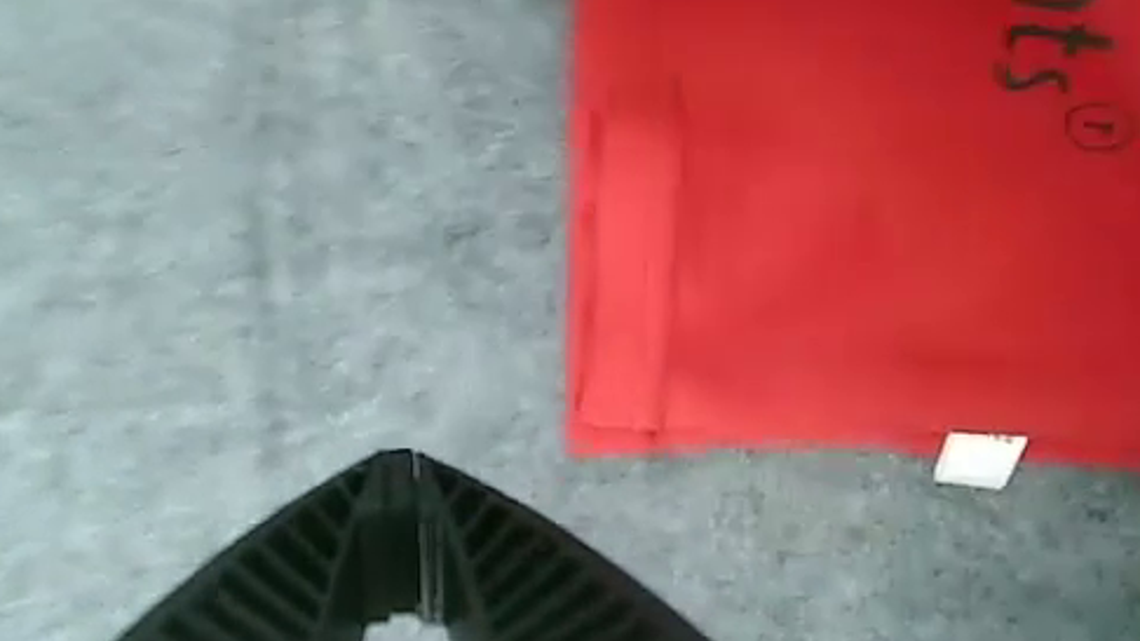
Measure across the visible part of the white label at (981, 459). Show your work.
Actual size ~ 1.6 cm
Edge pixels: (941, 455), (1016, 464)
Size in pixels = sqrt((1016 - 941)**2 + (464 - 455)**2) = 76 px
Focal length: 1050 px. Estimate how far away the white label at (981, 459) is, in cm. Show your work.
Distance = focal length * actual size / size in pixels = 1050 * 1.6 / 76 = 22.1 cm
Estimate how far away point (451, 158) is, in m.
0.22
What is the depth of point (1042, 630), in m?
0.24
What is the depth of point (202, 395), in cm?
23.8
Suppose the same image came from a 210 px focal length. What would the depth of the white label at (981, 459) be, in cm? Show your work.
Distance = focal length * actual size / size in pixels = 210 * 1.6 / 76 = 4.4 cm
